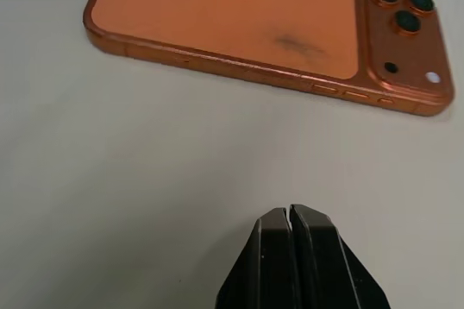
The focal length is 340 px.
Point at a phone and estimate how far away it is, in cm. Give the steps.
Location: (366, 48)
Endpoints: (115, 54), (446, 54)
Apparent span = 446 - 115 = 331 px
Physical span: about 15.5 cm
Distance = focal length * physical span / apparent span = 340 * 15.5 / 331 = 15.9 cm
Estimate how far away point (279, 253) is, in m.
0.069
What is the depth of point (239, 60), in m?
0.143
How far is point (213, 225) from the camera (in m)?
0.121
